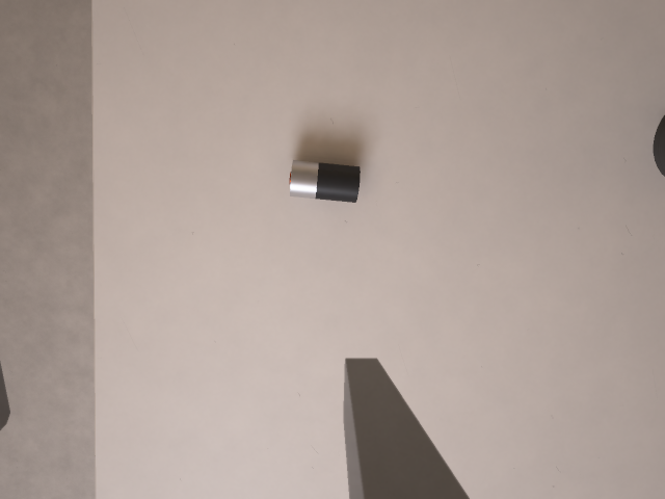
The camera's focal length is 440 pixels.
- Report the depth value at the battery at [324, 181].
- ~38.3 centimetres
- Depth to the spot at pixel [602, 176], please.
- ~42.5 centimetres
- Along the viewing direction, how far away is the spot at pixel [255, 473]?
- ~49.4 centimetres
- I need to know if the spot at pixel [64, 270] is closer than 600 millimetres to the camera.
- no
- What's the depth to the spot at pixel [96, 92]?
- ~38.8 centimetres
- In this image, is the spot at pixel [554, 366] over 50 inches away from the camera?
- no
